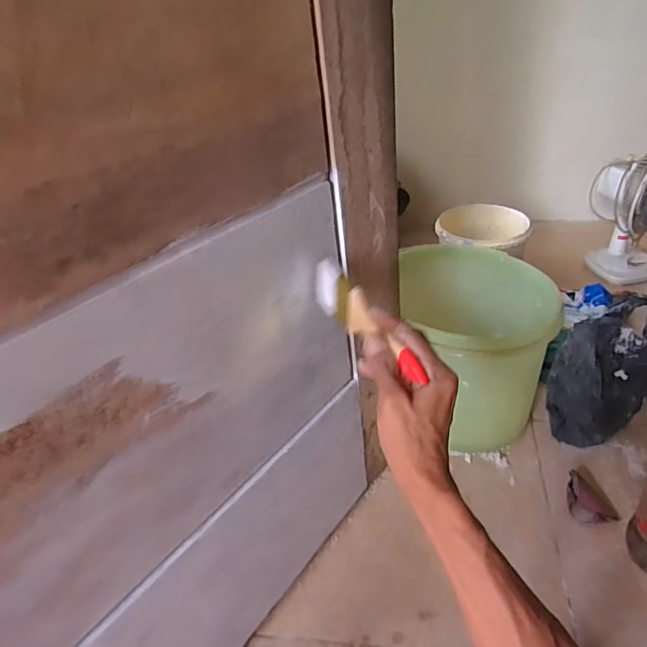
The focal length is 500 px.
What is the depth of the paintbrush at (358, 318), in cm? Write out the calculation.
Edges: (316, 268), (425, 385)
Real size across the view ≈ 14.6 cm
Apparent size = √((425 − 316)² + (385 − 268)²) = 160 px
Depth = focal length × real size / apparent size = 500 × 14.6 / 160 = 45.6 cm
